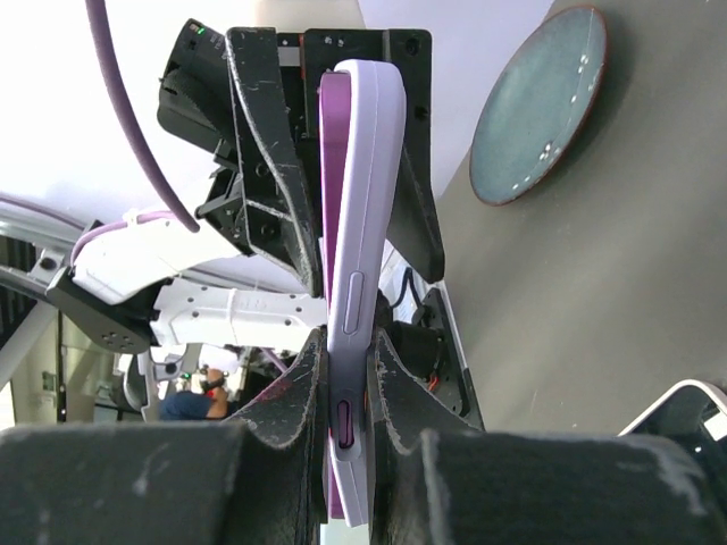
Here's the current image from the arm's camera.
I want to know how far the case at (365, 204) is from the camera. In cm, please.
I'd estimate 10.1 cm.
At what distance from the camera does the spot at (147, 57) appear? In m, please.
Depth: 0.588 m.
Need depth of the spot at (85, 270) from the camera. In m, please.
Maybe 0.416 m.
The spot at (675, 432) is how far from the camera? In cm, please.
Roughly 25.2 cm.
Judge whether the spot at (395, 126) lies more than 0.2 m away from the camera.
no
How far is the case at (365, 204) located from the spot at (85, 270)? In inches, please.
approx 16.2 in
